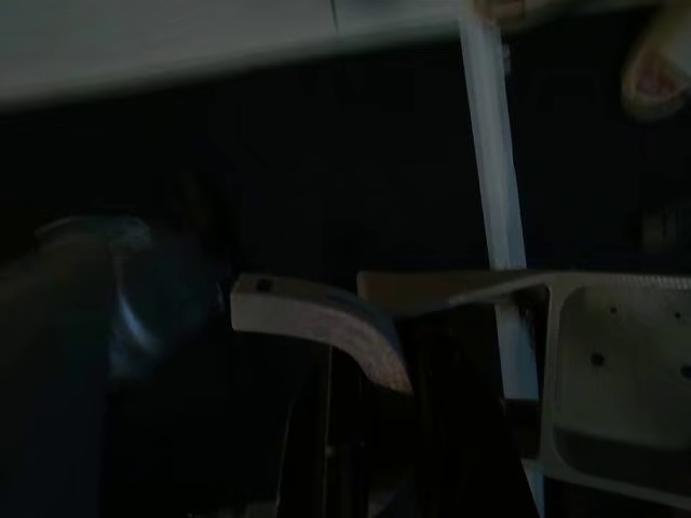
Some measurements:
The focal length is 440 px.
What distance is the spot at pixel (460, 151) from the camera at? 68.5cm.
Which is closest to the camera between the spot at pixel (520, 132) and the spot at pixel (389, 351)? The spot at pixel (389, 351).
what's the real distance the spot at pixel (248, 267) to the spot at pixel (460, 151) 37.6cm.
What's the distance from my viewpoint to the spot at pixel (300, 108)? 65.4cm.
What's the camera's distance to the spot at pixel (523, 206)? 70.2cm.
Now find how far the spot at pixel (389, 351) is from the spot at pixel (523, 206). 68.5cm.
